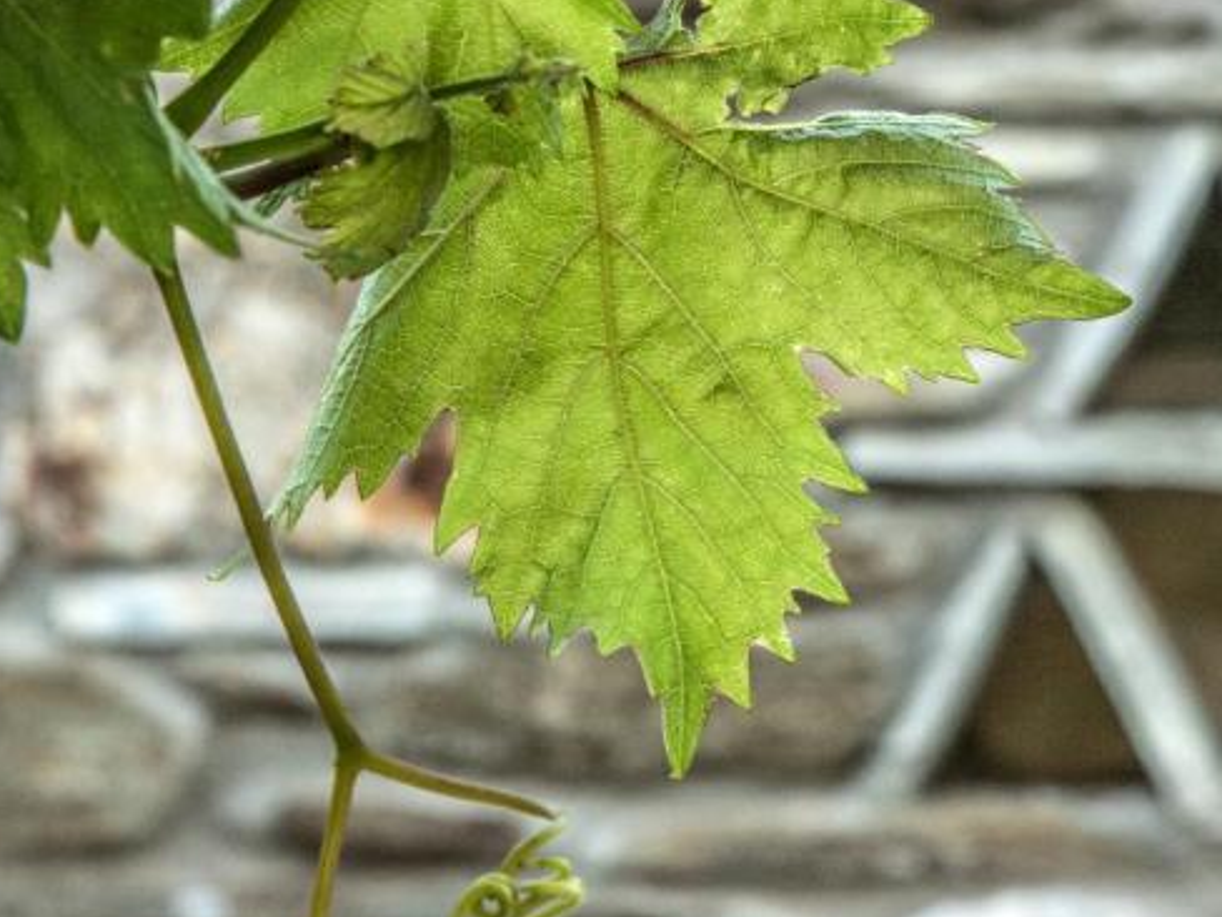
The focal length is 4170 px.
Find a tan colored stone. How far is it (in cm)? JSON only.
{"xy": [146, 422], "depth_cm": 282.3}
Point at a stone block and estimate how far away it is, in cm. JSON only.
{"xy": [619, 712], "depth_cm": 277.0}
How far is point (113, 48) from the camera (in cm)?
124.3
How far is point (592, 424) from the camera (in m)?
1.354
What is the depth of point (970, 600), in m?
2.772
